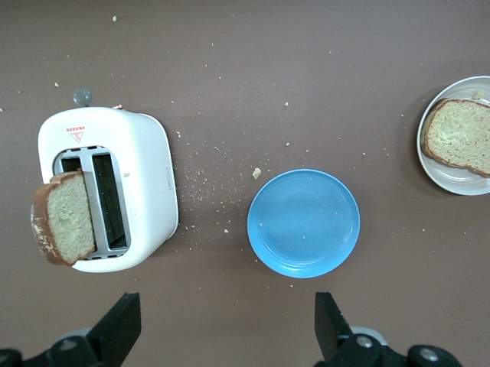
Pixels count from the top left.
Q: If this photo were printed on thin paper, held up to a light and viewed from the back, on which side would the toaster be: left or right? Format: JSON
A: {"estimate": "right"}
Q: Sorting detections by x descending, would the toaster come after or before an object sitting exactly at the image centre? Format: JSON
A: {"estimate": "after"}
